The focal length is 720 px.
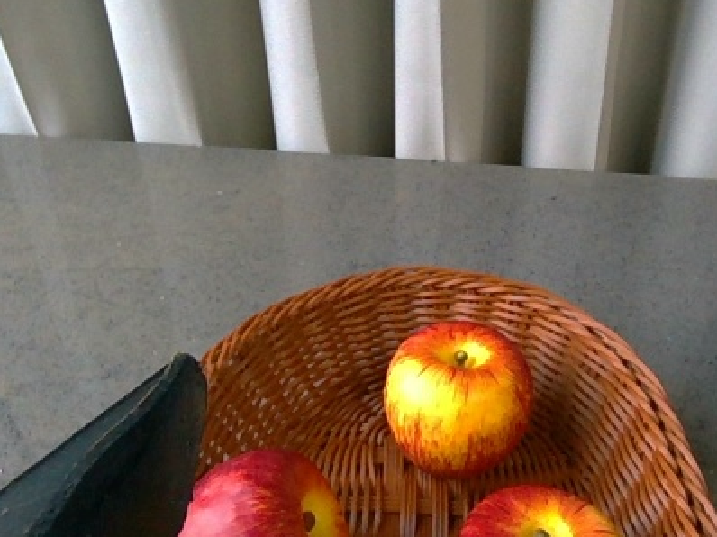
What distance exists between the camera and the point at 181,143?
2.439ft

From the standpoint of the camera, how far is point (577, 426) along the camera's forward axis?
0.373 meters

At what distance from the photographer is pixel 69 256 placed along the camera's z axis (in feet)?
1.937

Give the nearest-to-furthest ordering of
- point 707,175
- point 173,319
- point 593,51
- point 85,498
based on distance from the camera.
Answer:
point 85,498, point 173,319, point 593,51, point 707,175

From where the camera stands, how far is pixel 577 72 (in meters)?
0.621

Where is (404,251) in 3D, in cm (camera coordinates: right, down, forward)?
(3.7, -1.4, 56.9)

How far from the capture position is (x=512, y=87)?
67.2cm

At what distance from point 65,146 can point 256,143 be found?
0.639 ft

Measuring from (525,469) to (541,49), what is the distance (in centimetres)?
40.3

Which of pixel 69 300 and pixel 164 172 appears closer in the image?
pixel 69 300

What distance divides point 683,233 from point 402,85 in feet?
0.925

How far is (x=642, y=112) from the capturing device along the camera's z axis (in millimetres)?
668

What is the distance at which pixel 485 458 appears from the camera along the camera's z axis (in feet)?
1.113

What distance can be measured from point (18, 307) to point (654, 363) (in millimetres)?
443

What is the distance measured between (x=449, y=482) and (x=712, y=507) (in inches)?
5.19

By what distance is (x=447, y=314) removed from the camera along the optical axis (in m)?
0.422

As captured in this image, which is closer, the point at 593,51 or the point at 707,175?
the point at 593,51

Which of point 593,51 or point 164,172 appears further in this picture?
point 164,172

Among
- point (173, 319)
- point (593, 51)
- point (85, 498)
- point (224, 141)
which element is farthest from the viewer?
point (224, 141)

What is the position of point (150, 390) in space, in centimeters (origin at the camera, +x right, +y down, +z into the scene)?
(-2.5, 1.5, 9.1)

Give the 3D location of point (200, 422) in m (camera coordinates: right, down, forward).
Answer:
(-0.022, 0.021, 0.103)

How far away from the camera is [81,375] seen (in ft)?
1.558

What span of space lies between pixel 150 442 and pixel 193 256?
1.664ft
